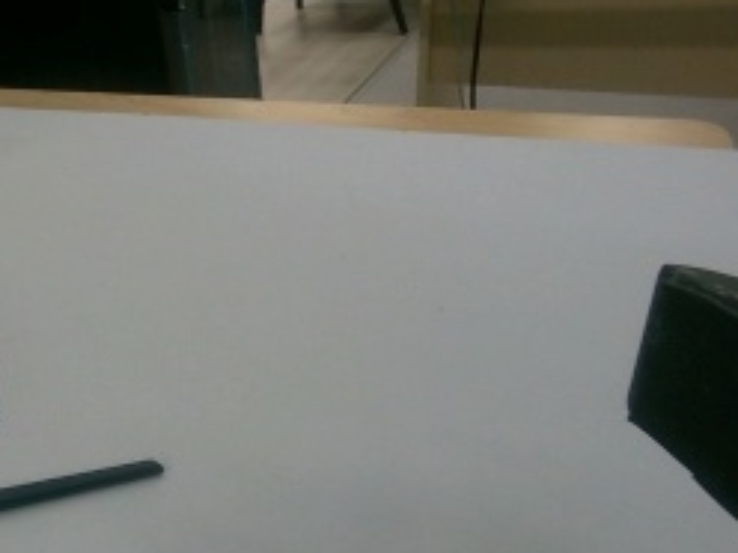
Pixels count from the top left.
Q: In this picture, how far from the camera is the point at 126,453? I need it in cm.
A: 20.9 cm
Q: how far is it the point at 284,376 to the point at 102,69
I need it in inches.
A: 56.9 in
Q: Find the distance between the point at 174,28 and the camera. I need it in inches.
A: 62.8 in
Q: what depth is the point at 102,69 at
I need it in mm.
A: 1453 mm
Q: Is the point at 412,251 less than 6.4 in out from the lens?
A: No
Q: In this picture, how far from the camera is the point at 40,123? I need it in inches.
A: 19.1 in
